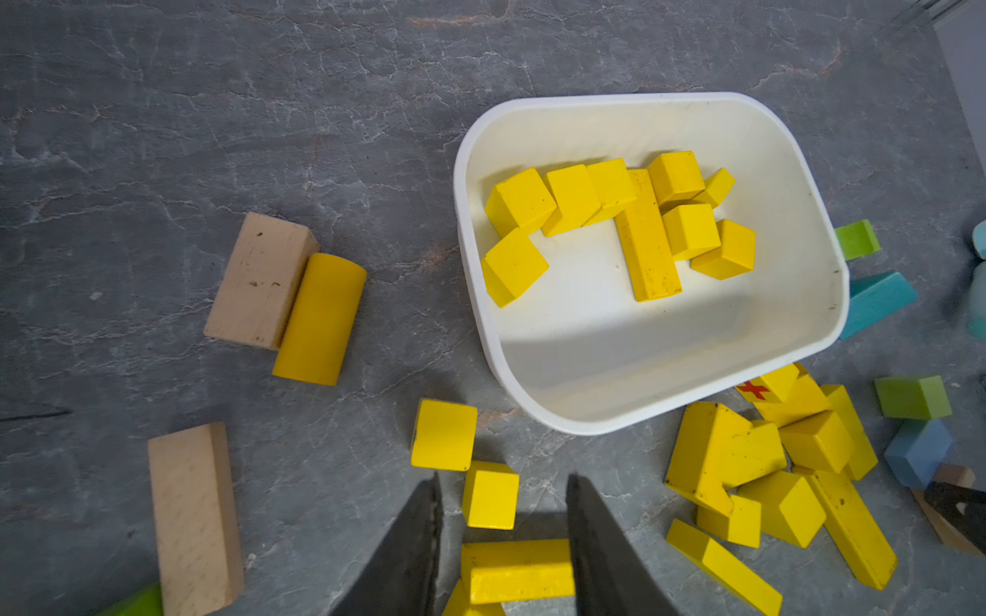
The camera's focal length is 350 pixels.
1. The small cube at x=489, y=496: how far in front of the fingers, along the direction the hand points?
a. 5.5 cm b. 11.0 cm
a
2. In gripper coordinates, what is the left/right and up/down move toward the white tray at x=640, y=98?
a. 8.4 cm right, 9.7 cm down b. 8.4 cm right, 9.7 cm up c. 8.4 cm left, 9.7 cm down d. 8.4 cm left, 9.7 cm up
b
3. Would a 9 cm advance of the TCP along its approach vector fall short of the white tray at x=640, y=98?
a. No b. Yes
b
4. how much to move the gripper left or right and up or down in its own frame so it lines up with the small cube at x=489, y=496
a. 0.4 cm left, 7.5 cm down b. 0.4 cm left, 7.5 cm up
a
